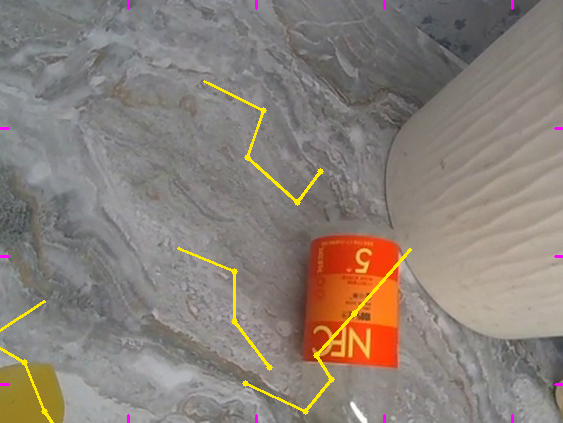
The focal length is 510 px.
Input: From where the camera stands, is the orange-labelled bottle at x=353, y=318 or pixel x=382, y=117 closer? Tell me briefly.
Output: Closer: the orange-labelled bottle at x=353, y=318
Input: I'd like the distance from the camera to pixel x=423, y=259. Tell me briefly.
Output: It's about 37.7cm away.
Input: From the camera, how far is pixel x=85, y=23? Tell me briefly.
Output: I'd estimate 34.5cm.
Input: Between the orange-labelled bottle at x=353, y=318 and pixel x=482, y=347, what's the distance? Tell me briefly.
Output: Best guess: 16.9cm.
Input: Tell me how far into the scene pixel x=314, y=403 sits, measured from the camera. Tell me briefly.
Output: The camera is 30.1cm from pixel x=314, y=403.
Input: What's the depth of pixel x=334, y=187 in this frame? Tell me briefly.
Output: Pixel x=334, y=187 sits about 39.0cm away.
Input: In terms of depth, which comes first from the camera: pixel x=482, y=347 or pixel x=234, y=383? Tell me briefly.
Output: It's pixel x=234, y=383.
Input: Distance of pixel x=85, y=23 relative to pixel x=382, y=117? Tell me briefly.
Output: Roughly 24.4cm.
